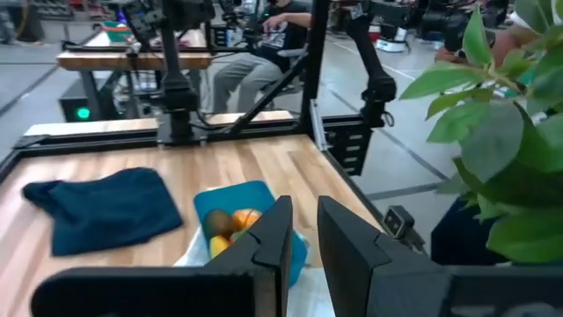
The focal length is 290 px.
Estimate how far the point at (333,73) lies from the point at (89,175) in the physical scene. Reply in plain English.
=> About 4.172 m.
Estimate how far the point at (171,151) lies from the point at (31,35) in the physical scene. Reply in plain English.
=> About 5.656 m.
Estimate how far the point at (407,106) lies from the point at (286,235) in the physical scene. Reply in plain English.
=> About 4.094 m.
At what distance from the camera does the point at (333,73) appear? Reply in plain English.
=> The camera is 4.380 m from the point at (333,73).
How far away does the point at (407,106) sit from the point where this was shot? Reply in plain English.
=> 3.750 m.
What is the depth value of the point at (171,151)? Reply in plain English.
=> Around 0.748 m.
